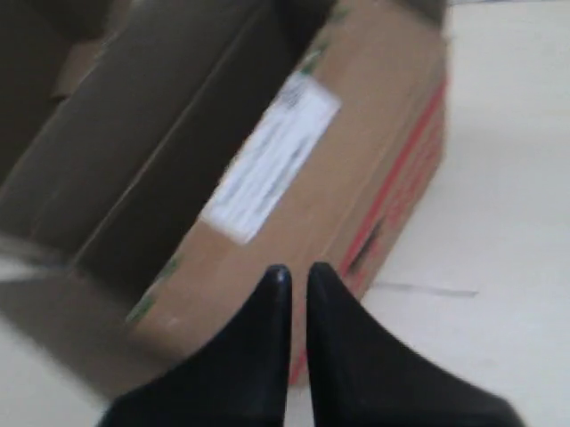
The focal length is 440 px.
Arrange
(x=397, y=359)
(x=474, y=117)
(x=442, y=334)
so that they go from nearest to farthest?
(x=397, y=359) → (x=442, y=334) → (x=474, y=117)

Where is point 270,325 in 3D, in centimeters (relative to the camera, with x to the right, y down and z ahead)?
(-0.3, 2.4, 8.3)

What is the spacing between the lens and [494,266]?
40.0 centimetres

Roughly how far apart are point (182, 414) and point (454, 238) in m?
0.405

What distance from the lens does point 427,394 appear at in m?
0.058

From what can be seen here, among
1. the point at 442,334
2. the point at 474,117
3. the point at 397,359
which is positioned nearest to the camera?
the point at 397,359

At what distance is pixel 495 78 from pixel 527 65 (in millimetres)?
35

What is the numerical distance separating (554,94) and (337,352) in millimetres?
476

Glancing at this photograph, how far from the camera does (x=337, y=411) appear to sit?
6.4cm

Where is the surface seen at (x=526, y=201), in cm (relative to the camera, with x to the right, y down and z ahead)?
(22.7, 0.5, 41.5)

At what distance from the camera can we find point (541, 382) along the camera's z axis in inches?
14.21

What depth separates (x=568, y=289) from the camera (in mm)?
381

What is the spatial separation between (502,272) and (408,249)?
83mm

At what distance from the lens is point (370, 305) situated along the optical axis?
0.411 m

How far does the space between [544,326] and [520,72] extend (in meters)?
0.258

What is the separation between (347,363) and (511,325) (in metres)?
0.373

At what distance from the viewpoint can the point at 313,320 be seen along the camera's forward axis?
10.1 centimetres

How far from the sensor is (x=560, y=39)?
0.469 meters

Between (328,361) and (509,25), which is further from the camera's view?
(509,25)

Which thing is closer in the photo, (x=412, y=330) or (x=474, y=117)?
(x=412, y=330)

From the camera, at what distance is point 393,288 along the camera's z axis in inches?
16.22

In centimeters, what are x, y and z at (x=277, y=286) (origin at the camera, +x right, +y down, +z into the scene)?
(-0.2, 2.1, 10.0)
